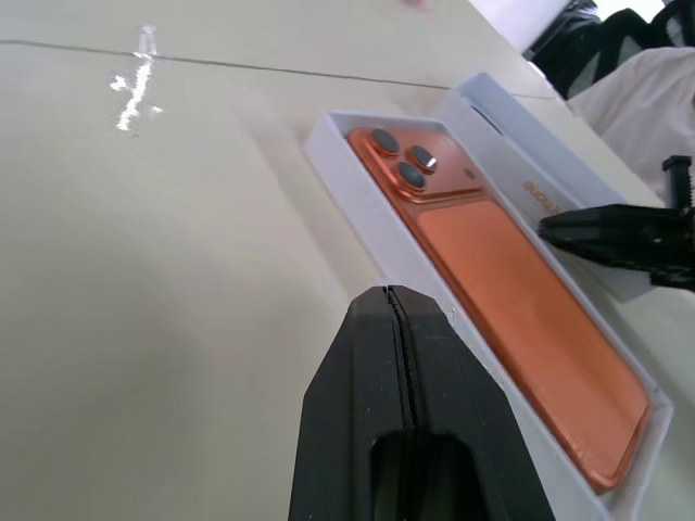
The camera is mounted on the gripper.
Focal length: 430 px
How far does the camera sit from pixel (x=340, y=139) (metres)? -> 0.171
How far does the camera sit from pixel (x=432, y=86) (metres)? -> 0.332
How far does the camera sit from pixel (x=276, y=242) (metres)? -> 0.145
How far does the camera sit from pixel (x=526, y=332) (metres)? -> 0.158
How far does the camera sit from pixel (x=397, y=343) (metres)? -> 0.070
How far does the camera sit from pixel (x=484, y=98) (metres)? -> 0.284
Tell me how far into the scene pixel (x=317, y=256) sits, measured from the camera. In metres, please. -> 0.152
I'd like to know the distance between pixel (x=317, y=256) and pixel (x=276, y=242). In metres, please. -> 0.016
